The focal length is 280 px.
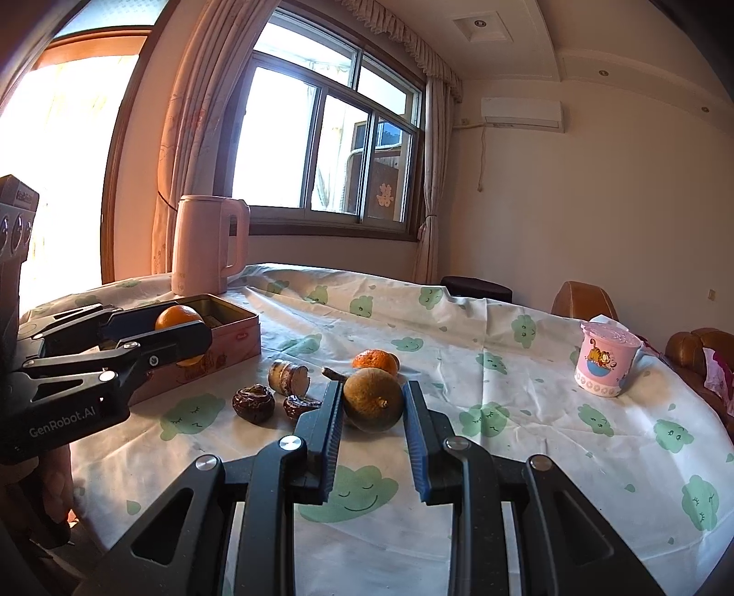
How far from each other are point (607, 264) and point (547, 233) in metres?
0.611

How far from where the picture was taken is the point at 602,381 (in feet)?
0.918

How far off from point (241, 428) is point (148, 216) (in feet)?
3.831

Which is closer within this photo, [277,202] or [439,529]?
[439,529]

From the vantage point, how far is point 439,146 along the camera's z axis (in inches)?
83.64

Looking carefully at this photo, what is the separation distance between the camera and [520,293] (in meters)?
2.272

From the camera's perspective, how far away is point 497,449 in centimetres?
20.2

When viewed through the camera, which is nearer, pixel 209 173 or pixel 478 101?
pixel 209 173

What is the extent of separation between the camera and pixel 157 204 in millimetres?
849

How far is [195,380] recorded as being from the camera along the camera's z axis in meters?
0.245

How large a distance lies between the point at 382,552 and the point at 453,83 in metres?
3.138

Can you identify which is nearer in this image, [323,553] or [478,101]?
[323,553]

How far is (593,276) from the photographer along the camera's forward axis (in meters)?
1.804

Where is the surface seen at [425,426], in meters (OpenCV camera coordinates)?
(0.018, 0.037, 0.088)

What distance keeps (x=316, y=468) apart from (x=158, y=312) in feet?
0.476

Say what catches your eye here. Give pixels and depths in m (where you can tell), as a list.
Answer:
- mandarin [375,361]
- brown-green round fruit [371,406]: 0.104 m
- cut roll [289,376]: 0.240 m
- pink lidded cup [605,364]: 0.273 m

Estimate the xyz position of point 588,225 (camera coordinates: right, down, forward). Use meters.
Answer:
(1.830, -0.757, 1.751)

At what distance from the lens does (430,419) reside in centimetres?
9.2
